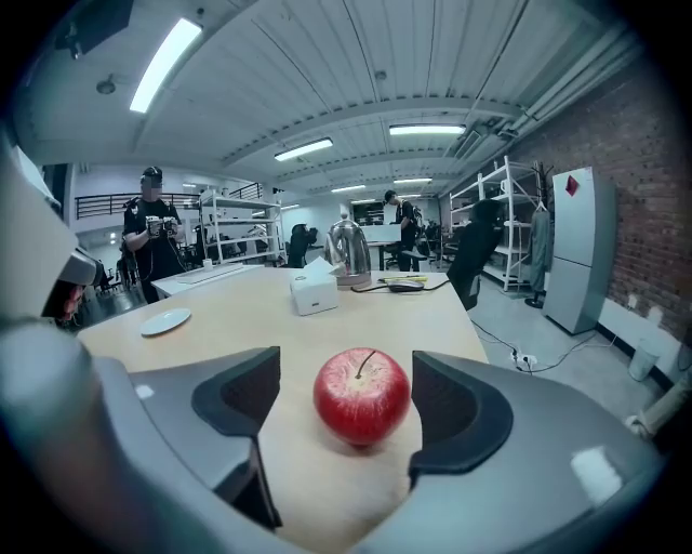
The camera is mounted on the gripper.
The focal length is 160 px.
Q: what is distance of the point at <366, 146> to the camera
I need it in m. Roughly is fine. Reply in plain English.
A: The scene depth at the point at <366, 146> is 3.1 m.
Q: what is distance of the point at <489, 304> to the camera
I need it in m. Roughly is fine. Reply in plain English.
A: The scene depth at the point at <489, 304> is 1.7 m.
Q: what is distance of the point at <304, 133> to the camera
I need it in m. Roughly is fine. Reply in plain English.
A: The scene depth at the point at <304, 133> is 2.2 m.
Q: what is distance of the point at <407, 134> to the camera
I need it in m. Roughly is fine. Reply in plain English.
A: The scene depth at the point at <407, 134> is 2.5 m.
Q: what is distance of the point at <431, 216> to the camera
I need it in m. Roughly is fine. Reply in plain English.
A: The scene depth at the point at <431, 216> is 4.5 m.
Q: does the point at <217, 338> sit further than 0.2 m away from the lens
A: yes
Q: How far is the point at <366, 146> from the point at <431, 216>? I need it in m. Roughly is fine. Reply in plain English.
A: Measured in 3D, the distance from the point at <366, 146> to the point at <431, 216> is 2.8 m.
